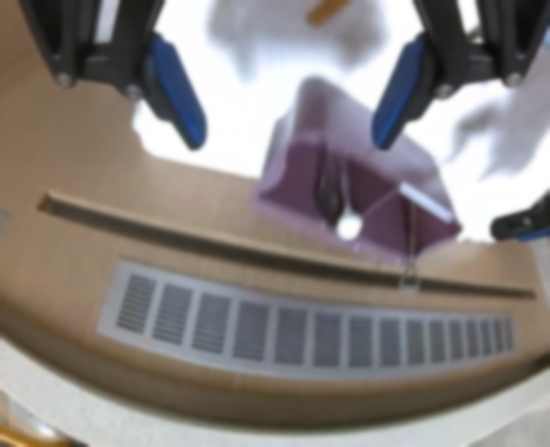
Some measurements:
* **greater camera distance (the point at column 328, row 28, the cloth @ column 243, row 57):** the cloth @ column 243, row 57
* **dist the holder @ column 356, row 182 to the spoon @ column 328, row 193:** 3.1 cm
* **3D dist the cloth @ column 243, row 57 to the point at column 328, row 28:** 7.7 cm
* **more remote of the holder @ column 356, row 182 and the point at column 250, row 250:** the point at column 250, row 250
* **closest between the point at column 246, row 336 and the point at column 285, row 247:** the point at column 246, row 336
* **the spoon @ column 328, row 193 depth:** 23.6 cm
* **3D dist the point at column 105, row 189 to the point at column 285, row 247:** 22.4 cm
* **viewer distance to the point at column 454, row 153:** 24.9 cm
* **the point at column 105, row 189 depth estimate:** 26.9 cm
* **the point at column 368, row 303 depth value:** 26.8 cm
